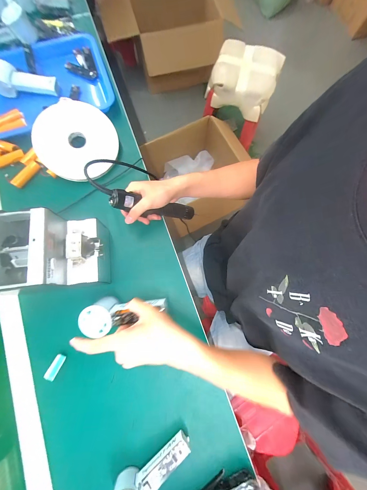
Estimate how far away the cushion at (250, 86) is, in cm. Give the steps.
Opposite edges: (269, 47), (244, 119)
True size ≈ 37.5 cm
Size in the image = √((269 - 244)² + (119 - 47)²) = 76 px
Focal length ≈ 200 px
Depth = focal length · true size / size in the image = 200 · 37.5 / 76 = 98.7 cm
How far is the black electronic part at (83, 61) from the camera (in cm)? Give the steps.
Opposite edges: (64, 65), (96, 65)
True size ≈ 8.4 cm
Size in the image = 96 - 64 = 32 px
Depth = focal length · true size / size in the image = 200 · 8.4 / 32 = 52.5 cm
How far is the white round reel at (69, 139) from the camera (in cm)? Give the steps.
Opposite edges: (31, 140), (119, 140)
True size ≈ 20.7 cm
Size in the image = 119 - 31 = 88 px
Depth = focal length · true size / size in the image = 200 · 20.7 / 88 = 47.0 cm
